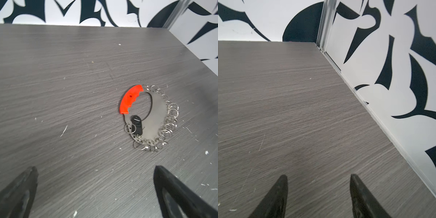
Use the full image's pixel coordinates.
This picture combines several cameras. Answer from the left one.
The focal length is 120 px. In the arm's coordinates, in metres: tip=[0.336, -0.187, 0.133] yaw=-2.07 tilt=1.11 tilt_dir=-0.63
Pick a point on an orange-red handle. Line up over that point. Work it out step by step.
Orange-red handle: pixel (129, 99)
Going straight down, the gripper lands at: (74, 187)
Gap right in the image ≈ 0.125 m
Gap up in the image ≈ 0.178 m
Image right, in the arm's axes = (cos(yaw), sin(yaw)) = (cos(-2.07), sin(-2.07)) = (-0.479, -0.878)
Image up, in the arm's axes = (-sin(yaw), cos(yaw)) = (0.878, -0.479)
Move = gap right * image right + gap up * image up = 0.125 * (-0.479, -0.878) + 0.178 * (0.878, -0.479) = (0.096, -0.195) m
Goal = tip + move = (0.336, -0.187) + (0.096, -0.195) = (0.432, -0.382) m
Distance to move = sqrt(0.096^2 + (-0.195)^2) = 0.217 m
Lined up to begin with (within 0.02 m)? 0.217 >= 0.02, so no
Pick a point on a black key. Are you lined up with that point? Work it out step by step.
Black key: pixel (137, 124)
Going straight down, the gripper lands at: (74, 187)
Gap right in the image ≈ 0.133 m
Gap up in the image ≈ 0.113 m
Image right, in the arm's axes = (cos(yaw), sin(yaw)) = (cos(-2.07), sin(-2.07)) = (-0.479, -0.878)
Image up, in the arm's axes = (-sin(yaw), cos(yaw)) = (0.878, -0.479)
Move = gap right * image right + gap up * image up = 0.133 * (-0.479, -0.878) + 0.113 * (0.878, -0.479) = (0.036, -0.171) m
Goal = tip + move = (0.336, -0.187) + (0.036, -0.171) = (0.372, -0.358) m
Distance to move = sqrt(0.036^2 + (-0.171)^2) = 0.175 m
Lined up (within 0.02 m)? 0.175 >= 0.02, so no
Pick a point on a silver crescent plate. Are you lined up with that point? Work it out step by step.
Silver crescent plate: pixel (155, 113)
Going straight down, the gripper lands at: (74, 187)
Gap right in the image ≈ 0.196 m
Gap up in the image ≈ 0.152 m
Image right, in the arm's axes = (cos(yaw), sin(yaw)) = (cos(-2.07), sin(-2.07)) = (-0.479, -0.878)
Image up, in the arm's axes = (-sin(yaw), cos(yaw)) = (0.878, -0.479)
Move = gap right * image right + gap up * image up = 0.196 * (-0.479, -0.878) + 0.152 * (0.878, -0.479) = (0.040, -0.245) m
Goal = tip + move = (0.336, -0.187) + (0.040, -0.245) = (0.376, -0.432) m
Distance to move = sqrt(0.040^2 + (-0.245)^2) = 0.248 m
Lined up (within 0.02 m)? 0.248 >= 0.02, so no
